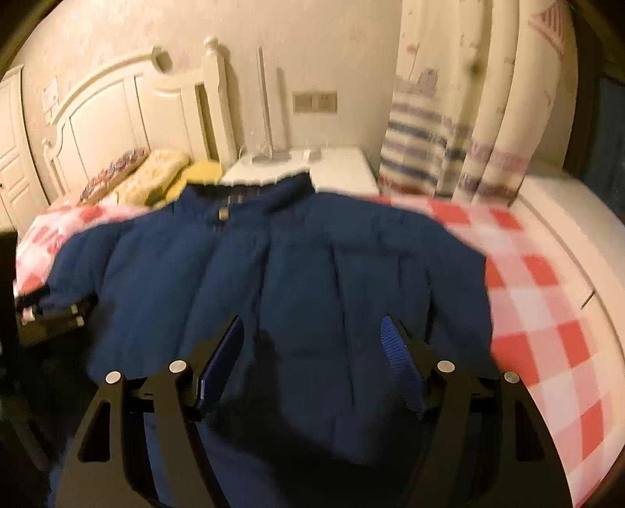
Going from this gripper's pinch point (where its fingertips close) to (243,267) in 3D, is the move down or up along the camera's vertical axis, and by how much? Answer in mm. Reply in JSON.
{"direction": "up", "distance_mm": 29}

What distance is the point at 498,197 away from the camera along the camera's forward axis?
31.2cm

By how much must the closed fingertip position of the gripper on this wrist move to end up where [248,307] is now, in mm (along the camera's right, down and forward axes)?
(-43, -5, 18)

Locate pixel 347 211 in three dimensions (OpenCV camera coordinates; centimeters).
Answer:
(3.6, -5.0, 25.7)

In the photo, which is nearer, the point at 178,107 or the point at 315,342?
the point at 315,342

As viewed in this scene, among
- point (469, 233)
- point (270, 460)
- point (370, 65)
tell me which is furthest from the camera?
point (370, 65)

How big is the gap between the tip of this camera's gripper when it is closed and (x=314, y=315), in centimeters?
1.3

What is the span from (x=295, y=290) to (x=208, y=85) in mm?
967

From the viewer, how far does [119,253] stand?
19.1 centimetres

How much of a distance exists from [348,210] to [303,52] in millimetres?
843

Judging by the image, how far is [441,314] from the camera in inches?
5.78

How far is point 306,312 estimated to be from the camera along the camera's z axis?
144mm

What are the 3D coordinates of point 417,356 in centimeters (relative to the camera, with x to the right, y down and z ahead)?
(3.8, 3.6, 7.7)

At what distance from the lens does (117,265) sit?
0.18m

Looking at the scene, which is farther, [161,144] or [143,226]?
[161,144]

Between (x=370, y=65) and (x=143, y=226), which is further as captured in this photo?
(x=370, y=65)

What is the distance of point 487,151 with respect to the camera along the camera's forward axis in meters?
0.28

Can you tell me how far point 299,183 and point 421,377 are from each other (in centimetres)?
26.7

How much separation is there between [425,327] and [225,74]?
1068 millimetres

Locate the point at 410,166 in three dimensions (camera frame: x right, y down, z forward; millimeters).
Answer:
(288, -271, 636)

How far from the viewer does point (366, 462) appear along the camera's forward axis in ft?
0.27

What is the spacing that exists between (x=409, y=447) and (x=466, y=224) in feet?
0.94

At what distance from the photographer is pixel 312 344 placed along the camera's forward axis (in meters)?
0.13

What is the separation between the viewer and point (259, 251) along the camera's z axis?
184mm

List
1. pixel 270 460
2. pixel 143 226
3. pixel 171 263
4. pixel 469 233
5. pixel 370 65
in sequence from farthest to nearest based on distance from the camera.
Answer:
pixel 370 65, pixel 469 233, pixel 143 226, pixel 171 263, pixel 270 460

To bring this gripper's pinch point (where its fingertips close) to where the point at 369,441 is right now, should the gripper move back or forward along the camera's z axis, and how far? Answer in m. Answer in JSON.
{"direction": "back", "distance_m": 0.038}

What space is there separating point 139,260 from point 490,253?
1.256ft
